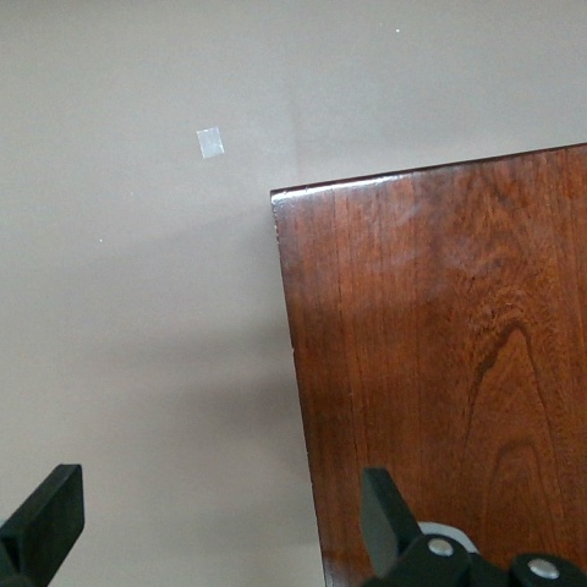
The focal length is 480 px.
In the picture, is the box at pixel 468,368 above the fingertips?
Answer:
yes
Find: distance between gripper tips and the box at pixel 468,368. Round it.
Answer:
24 centimetres
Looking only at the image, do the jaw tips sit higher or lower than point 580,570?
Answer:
higher
